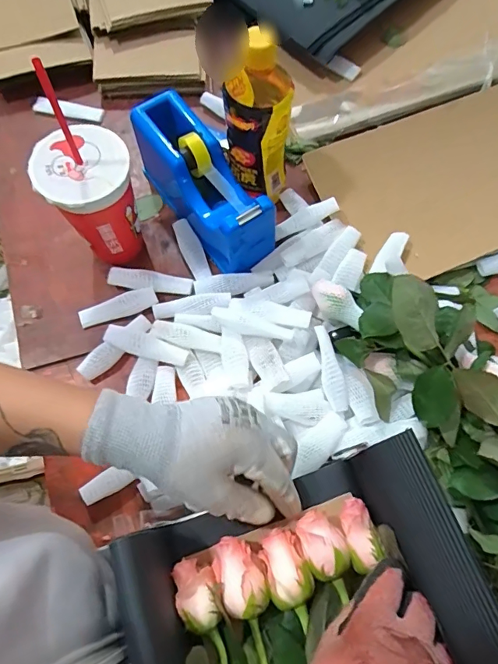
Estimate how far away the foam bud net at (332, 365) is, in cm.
45.0
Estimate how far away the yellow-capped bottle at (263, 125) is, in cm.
47.5
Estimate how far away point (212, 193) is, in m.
0.483
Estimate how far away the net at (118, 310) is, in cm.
50.3
